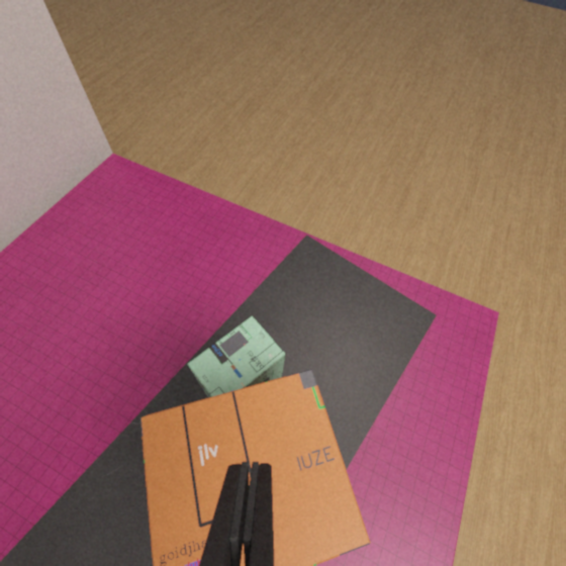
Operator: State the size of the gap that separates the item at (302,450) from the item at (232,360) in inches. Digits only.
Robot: 0.2
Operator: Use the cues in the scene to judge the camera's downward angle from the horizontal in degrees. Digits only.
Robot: 60
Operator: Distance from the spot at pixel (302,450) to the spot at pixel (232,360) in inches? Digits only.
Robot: 4.3
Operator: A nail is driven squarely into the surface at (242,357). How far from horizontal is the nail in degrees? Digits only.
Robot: 90
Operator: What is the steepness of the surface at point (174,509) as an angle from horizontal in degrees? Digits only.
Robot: 0
